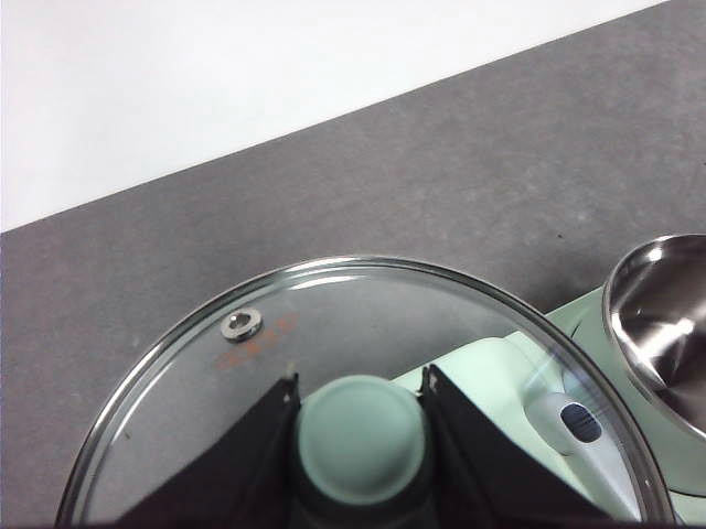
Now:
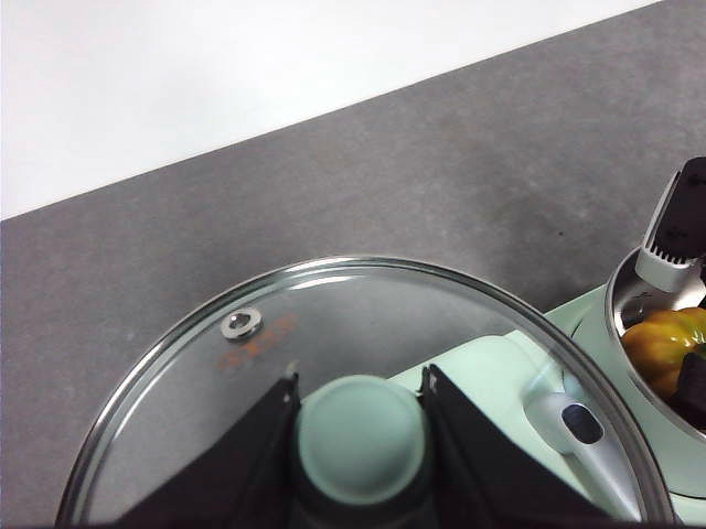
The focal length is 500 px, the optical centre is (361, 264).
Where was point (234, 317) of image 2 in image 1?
moved
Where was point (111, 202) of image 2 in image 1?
[116, 210]
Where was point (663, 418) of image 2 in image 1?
[661, 416]
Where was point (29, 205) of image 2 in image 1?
[35, 215]
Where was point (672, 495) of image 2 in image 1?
[672, 494]
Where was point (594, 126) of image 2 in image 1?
[592, 129]
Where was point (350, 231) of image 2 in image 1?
[351, 237]
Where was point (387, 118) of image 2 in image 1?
[387, 124]
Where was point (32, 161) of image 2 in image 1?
[38, 171]
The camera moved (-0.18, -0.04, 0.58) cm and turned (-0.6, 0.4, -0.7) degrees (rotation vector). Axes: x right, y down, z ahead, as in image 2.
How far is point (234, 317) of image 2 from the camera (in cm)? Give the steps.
Match in image 1: it moved, so can't triangulate
Depth ≈ 15.9 cm
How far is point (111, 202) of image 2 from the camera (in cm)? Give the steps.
Match in image 1: (116, 210)
Lens distortion: small
Corrected for the turn = (116, 210) rotated by (0.6, -0.4, 0.7) degrees = (112, 201)
Shift in x = 112 - 111 = 1 px, too small to triangulate
Depth ≈ 55.1 cm
